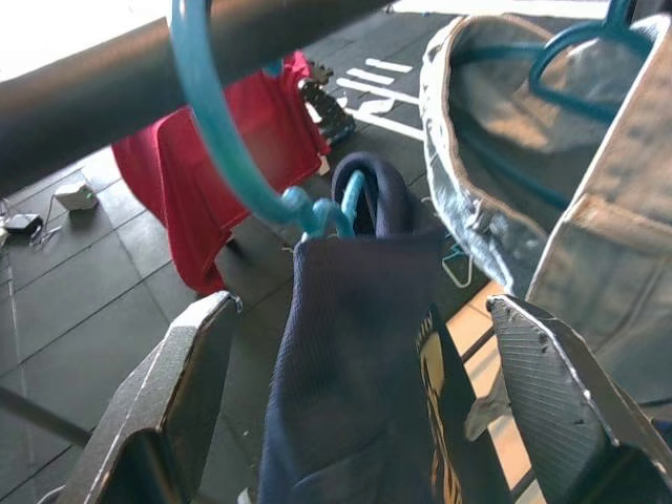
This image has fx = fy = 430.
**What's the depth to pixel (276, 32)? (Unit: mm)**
112 millimeters

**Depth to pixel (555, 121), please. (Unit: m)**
0.259 meters

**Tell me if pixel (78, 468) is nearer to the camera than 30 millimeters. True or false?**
False

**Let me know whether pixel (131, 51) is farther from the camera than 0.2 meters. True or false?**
False

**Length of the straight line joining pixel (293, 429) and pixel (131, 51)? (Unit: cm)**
10.7 centimeters

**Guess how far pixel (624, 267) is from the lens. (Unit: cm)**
16.6 centimeters

